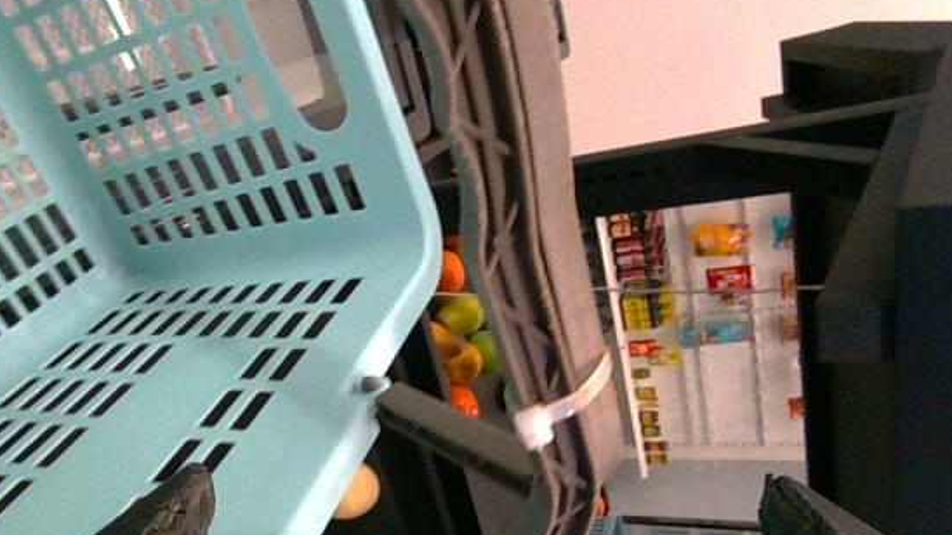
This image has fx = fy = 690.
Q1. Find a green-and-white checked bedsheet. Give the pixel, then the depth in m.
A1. I don't see a green-and-white checked bedsheet.

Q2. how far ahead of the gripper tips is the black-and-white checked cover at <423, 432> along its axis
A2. I can't tell, because I don't see any black-and-white checked cover.

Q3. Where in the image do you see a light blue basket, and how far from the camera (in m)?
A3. <127, 266>, 0.400 meters

